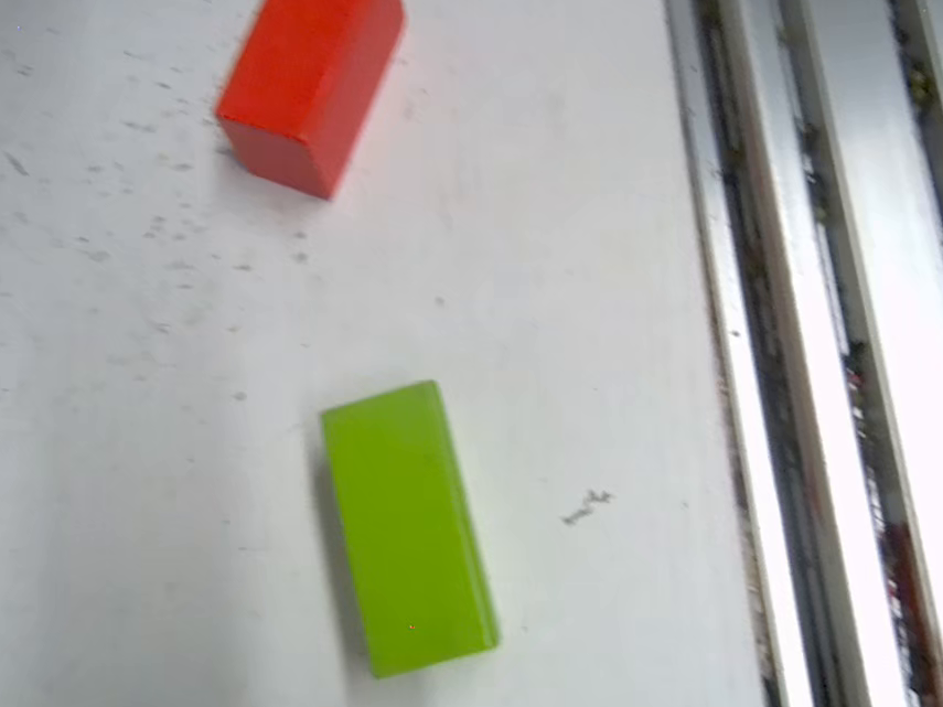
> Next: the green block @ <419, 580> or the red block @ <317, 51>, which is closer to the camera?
The green block is closer to the camera.
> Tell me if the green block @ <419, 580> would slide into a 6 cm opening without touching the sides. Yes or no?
Yes
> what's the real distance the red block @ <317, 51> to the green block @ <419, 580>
They're about 13.4 cm apart.
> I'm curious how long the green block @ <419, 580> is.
6.0 cm, roughly.
